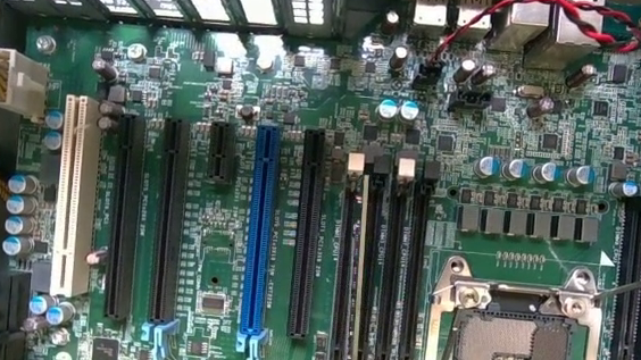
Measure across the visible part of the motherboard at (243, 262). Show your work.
Physical span ≈ 27.4 cm
Opposite edges: (13, 256), (619, 273)
Span in the image = √((619 - 13)² + (273 - 256)²) = 606 px
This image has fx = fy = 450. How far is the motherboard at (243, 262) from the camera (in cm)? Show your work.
Distance from the camera = focal length × physical span / span in the image = 450 × 27.4 / 606 = 20.3 cm
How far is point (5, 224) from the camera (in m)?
0.20
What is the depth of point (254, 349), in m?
0.19
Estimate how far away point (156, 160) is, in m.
0.20
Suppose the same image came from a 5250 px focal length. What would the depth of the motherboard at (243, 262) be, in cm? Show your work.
Distance from the camera = focal length × physical span / span in the image = 5250 × 27.4 / 606 = 237.4 cm
